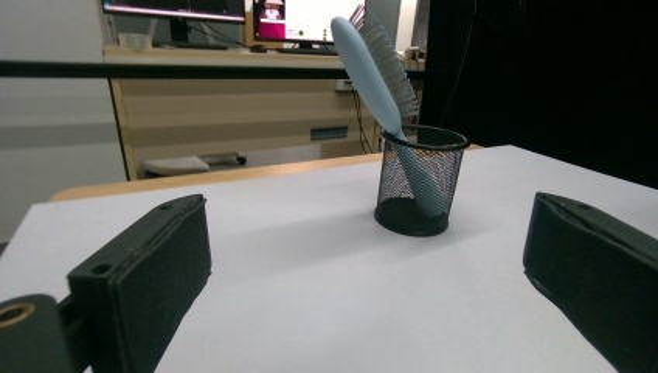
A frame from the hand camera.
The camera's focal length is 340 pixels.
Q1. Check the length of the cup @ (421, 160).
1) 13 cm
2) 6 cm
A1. 1) 13 cm

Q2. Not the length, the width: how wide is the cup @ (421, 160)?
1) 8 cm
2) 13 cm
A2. 1) 8 cm

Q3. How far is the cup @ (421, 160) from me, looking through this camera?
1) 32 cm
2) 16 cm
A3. 1) 32 cm

